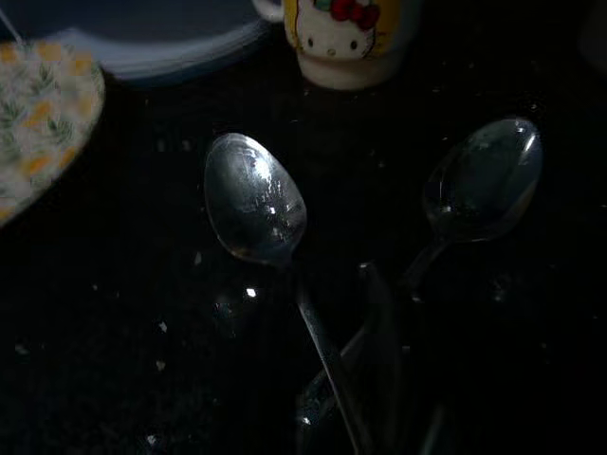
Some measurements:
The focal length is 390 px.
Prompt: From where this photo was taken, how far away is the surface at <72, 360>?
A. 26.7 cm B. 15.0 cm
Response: B

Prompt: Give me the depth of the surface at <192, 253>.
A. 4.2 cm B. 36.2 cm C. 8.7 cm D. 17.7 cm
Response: D

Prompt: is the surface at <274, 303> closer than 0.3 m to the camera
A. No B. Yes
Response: B

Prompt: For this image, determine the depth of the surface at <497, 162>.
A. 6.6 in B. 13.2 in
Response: A

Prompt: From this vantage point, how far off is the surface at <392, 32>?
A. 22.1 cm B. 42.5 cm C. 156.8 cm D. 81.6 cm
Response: A

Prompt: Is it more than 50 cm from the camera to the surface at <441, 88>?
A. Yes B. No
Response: B

